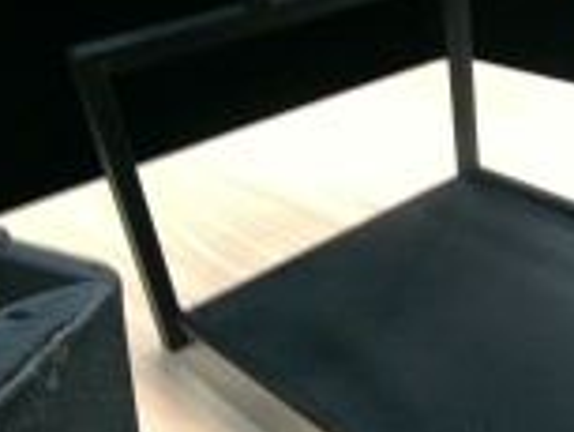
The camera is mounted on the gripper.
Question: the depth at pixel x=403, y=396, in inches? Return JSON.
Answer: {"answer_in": 12.4}

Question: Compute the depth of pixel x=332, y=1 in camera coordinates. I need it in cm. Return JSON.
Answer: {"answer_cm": 40.3}

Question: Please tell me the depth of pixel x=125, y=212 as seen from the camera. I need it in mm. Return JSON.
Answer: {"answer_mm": 382}

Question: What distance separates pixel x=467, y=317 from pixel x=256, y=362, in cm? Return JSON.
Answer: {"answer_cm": 9.3}

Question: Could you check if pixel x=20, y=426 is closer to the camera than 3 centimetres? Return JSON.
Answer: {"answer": false}

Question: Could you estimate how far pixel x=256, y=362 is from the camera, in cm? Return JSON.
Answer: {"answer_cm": 35.3}

